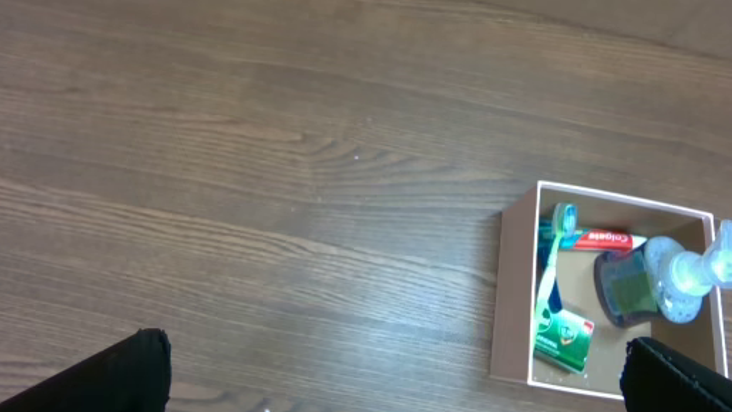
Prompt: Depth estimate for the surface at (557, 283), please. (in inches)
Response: Approx. 19.5 inches

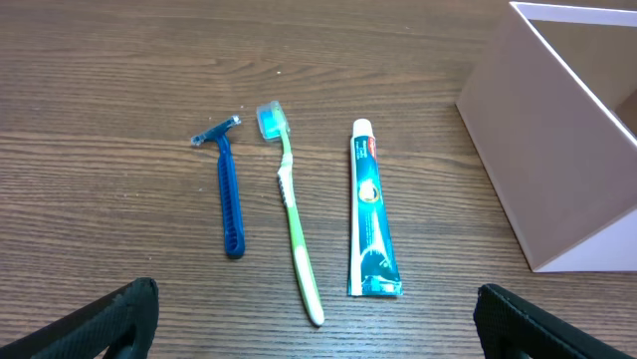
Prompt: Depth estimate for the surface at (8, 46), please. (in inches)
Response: Approx. 12.9 inches

